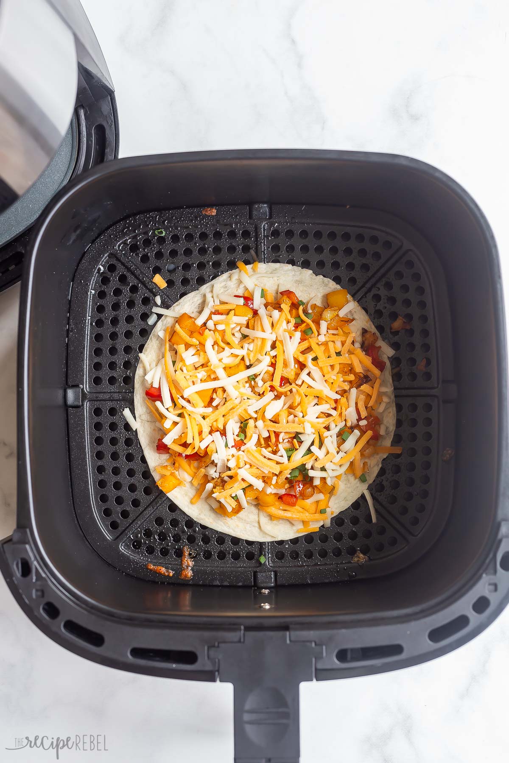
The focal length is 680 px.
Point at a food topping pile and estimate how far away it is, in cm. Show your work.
Location: (269, 402)
Edges: (161, 427), (381, 377)
Size in the image = √((381 − 161)² + (427 − 377)²) = 226 px
Physical size ≈ 12.3 cm
Distance from the camera = focal length × physical size / size in the image = 680 × 12.3 / 226 = 37.0 cm
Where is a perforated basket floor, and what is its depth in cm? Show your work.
Location: (192, 265)
Edges: (67, 377), (451, 399)
Size in the image = √((451 − 67)² + (399 − 377)²) = 385 px
Physical size ≈ 21.6 cm
Distance from the camera = focal length × physical size / size in the image = 680 × 21.6 / 385 = 38.2 cm
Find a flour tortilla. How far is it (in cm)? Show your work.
Location: (152, 430)
Edges: (244, 538), (262, 263)
Size in the image = √((262 − 244)² + (538 − 263)²) = 276 px
Physical size ≈ 15.4 cm
Distance from the camera = focal length × physical size / size in the image = 680 × 15.4 / 276 = 37.9 cm
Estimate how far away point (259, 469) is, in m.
0.36
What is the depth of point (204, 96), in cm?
41.0
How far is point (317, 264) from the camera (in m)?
0.38
